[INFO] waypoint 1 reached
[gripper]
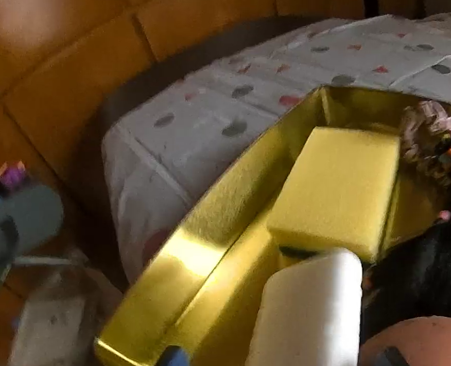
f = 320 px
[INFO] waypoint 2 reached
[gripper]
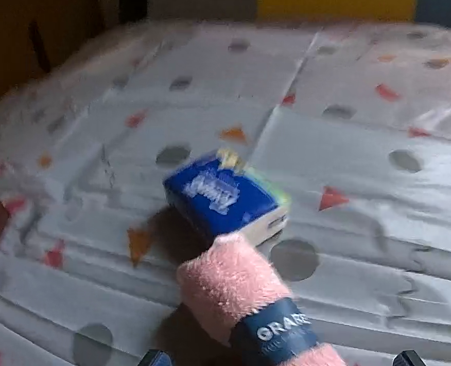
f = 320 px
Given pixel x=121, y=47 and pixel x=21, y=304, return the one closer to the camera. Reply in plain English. Pixel x=21, y=304 is closer to the camera.
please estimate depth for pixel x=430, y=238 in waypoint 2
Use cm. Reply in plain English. 18.2 centimeters from the camera.
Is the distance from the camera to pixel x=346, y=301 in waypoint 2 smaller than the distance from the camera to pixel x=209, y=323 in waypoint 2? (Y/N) N.
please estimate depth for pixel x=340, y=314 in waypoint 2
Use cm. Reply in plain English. About 15.6 centimeters from the camera.
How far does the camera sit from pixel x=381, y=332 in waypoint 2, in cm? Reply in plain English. The camera is 14.3 centimeters from pixel x=381, y=332 in waypoint 2.
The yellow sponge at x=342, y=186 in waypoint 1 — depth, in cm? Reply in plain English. 19.3 centimeters from the camera.
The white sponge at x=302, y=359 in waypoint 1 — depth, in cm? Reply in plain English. It's about 11.7 centimeters away.
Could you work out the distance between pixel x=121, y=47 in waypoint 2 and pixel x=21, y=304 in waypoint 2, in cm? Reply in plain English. It's about 53.7 centimeters.
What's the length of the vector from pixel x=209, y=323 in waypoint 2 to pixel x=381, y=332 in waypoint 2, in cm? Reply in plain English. 9.4 centimeters
